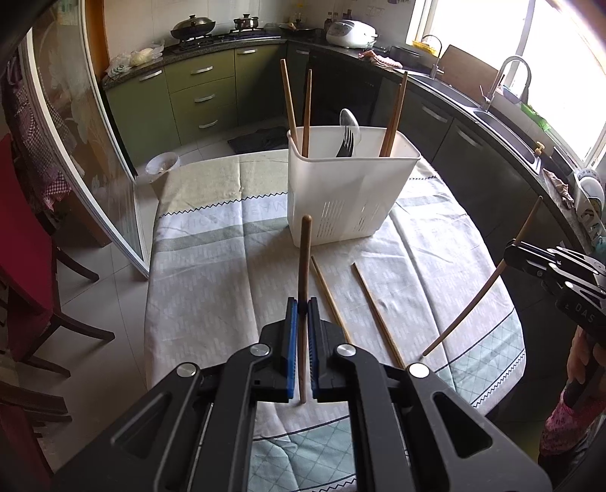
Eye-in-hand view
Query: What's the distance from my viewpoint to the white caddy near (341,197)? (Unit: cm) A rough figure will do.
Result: 25 centimeters.
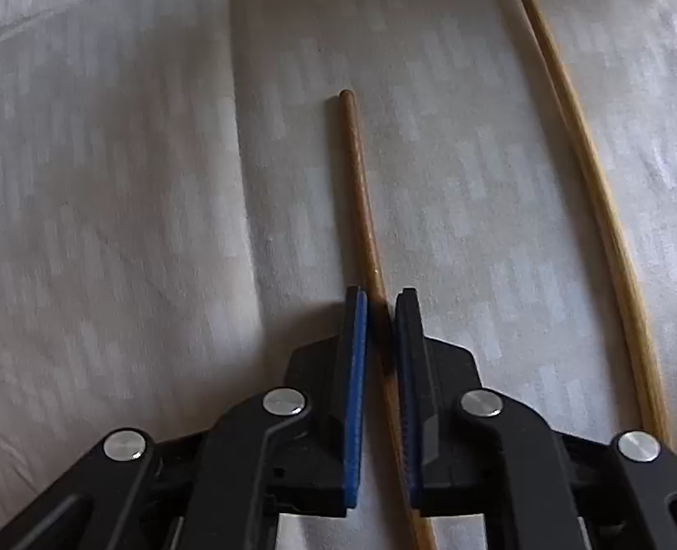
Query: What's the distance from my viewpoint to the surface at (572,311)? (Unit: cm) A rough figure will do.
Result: 13 centimeters.
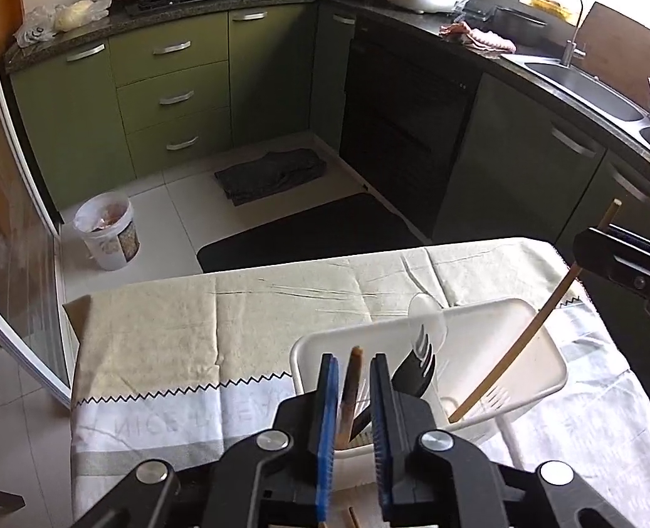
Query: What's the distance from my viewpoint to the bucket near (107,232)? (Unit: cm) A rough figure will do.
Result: 118 centimeters.
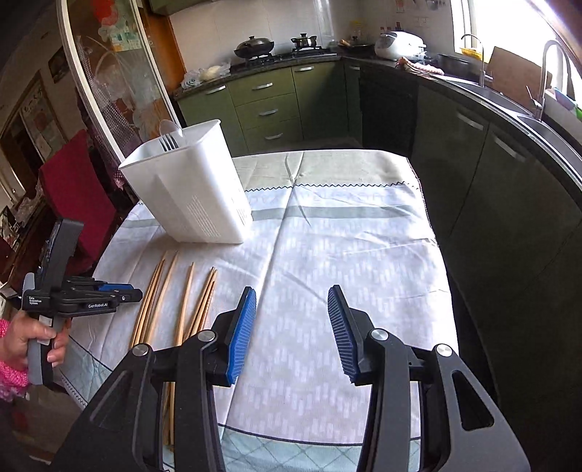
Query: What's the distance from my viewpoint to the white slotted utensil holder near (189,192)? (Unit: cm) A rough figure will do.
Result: 23 centimeters.
